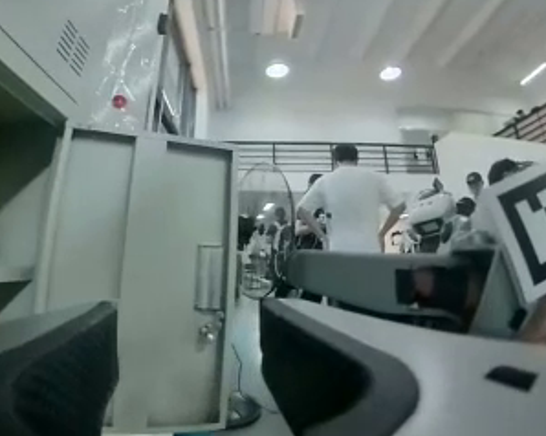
The surface at [88, 50] appears at a camera distance of 305mm.
The surface at [446, 169] appears at a camera distance of 6272mm.
The surface at [26, 297] appears at a camera distance of 291mm.
The surface at [26, 22] appears at a camera distance of 169mm.
The surface at [349, 202] appears at a camera distance of 2023mm.
